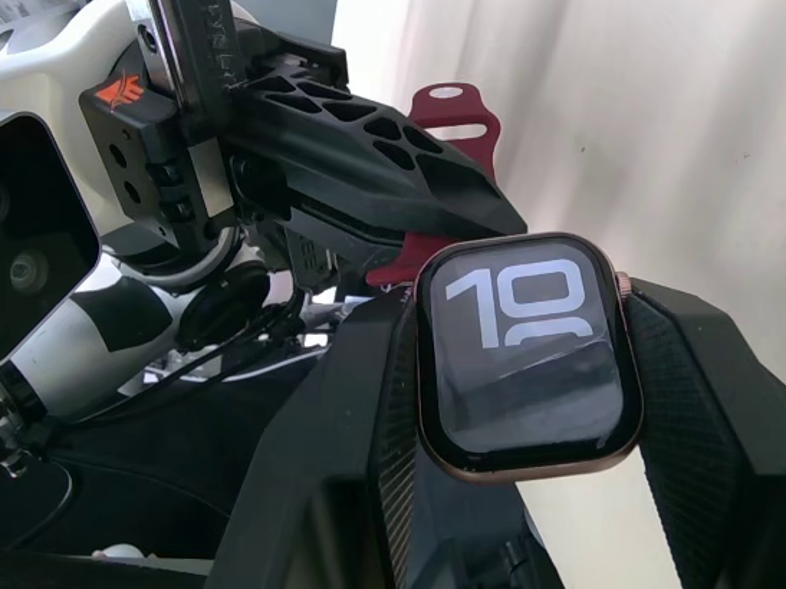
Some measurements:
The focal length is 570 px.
Quick one: depth of the watch?
1: 8.8cm 2: 1.3cm 3: 2.5cm 4: 4.7cm
1
Any idea how wide the watch is?
1: 7.3cm 2: 3.3cm
2
